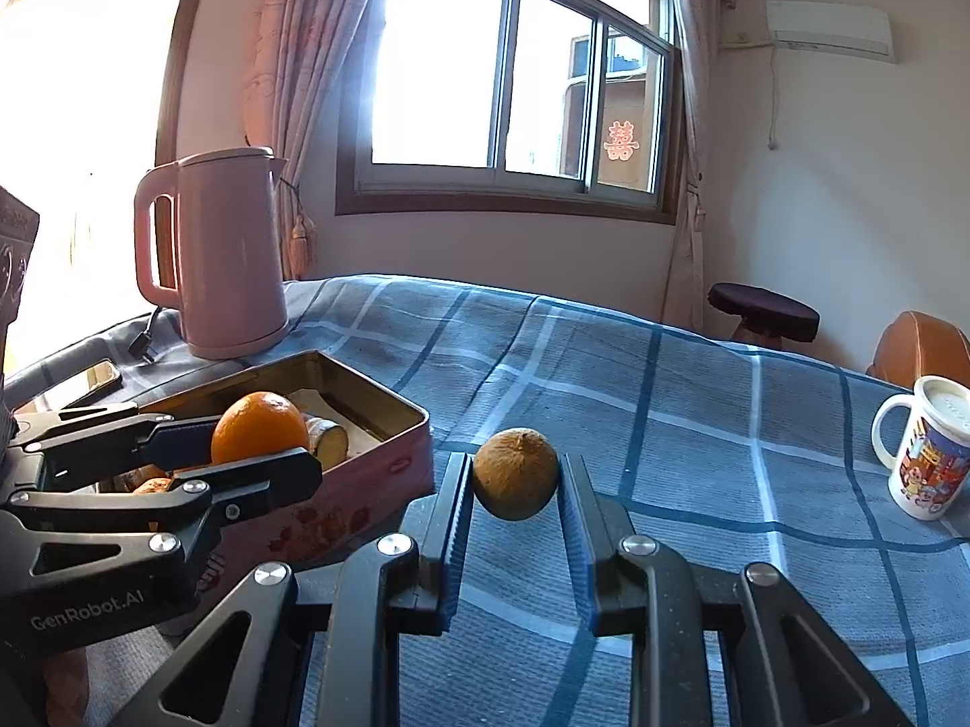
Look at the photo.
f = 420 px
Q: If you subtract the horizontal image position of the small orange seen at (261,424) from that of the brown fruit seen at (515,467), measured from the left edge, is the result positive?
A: Yes.
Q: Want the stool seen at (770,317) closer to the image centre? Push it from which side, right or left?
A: Right.
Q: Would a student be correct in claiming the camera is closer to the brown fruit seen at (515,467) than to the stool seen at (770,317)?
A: Yes.
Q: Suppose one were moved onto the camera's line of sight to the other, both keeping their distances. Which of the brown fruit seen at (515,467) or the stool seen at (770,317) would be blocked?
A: The stool.
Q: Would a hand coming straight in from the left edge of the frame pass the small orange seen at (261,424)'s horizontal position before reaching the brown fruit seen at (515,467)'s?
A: Yes.
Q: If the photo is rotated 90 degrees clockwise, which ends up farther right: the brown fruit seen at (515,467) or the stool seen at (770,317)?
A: The stool.
